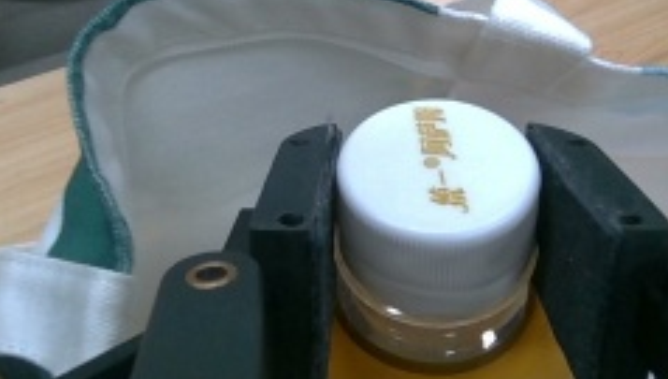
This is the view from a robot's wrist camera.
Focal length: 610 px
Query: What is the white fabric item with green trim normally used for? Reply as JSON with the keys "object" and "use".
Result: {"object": "fabric bag", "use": "carrying and storing things"}
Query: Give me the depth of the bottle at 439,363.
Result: 8.5 cm
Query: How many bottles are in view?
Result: One bottle
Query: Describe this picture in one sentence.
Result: A black gripper holds a clear bottle with a white cap marked in gold characters, in front of an open white fabric bag with green edging on a wooden surface.
